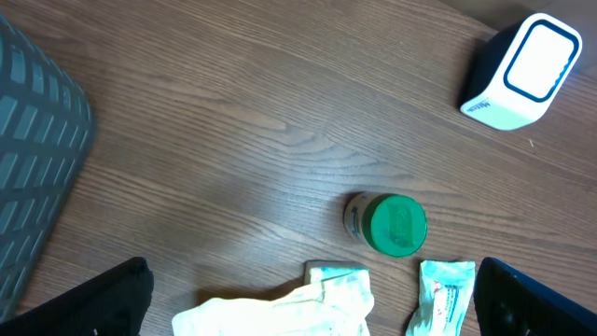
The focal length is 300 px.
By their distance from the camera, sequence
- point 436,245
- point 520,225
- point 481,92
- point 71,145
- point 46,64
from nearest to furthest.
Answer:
point 46,64, point 71,145, point 481,92, point 436,245, point 520,225

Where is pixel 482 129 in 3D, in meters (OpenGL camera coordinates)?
(0.265, 0.057, -0.436)

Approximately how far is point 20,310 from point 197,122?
27.2 centimetres

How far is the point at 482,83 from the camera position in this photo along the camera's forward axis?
0.390 m

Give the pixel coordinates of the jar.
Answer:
(392,224)

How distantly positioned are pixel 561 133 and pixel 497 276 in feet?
1.731

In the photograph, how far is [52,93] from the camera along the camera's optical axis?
8.83 inches

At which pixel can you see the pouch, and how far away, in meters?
(298, 308), 0.342 meters

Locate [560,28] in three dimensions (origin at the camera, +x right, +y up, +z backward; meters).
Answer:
(0.311, 0.168, -0.358)

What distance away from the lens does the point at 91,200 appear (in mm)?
336

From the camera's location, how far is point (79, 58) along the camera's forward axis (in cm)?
34.1

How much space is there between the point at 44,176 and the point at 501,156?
1.778ft

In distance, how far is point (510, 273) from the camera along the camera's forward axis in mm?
72

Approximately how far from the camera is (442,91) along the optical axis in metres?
0.427

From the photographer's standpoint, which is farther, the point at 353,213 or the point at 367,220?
the point at 353,213

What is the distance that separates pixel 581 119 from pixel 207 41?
569 mm

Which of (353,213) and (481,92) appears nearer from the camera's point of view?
(353,213)

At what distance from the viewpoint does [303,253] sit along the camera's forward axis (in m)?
0.379

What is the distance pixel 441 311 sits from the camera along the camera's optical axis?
373 millimetres
